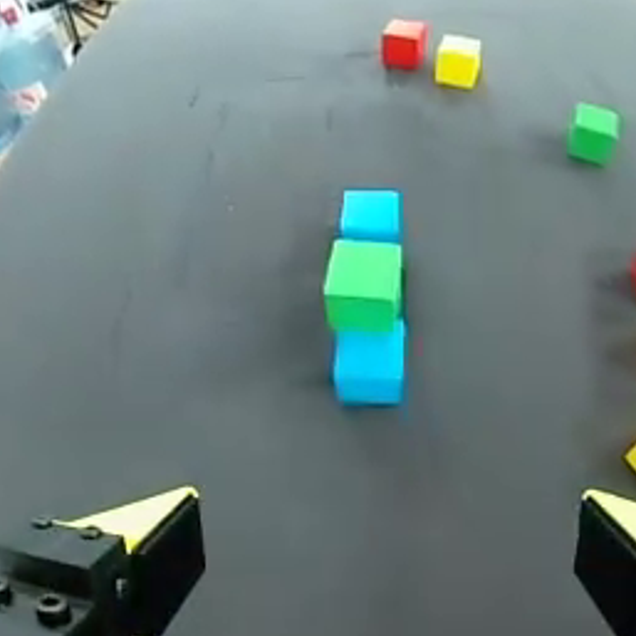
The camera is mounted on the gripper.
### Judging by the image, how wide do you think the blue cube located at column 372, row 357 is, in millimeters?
30

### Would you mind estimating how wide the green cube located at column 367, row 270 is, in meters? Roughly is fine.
0.03

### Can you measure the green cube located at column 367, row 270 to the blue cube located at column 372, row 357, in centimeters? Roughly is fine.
4

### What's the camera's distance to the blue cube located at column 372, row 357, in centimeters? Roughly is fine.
23

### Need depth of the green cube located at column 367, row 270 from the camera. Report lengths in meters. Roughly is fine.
0.22

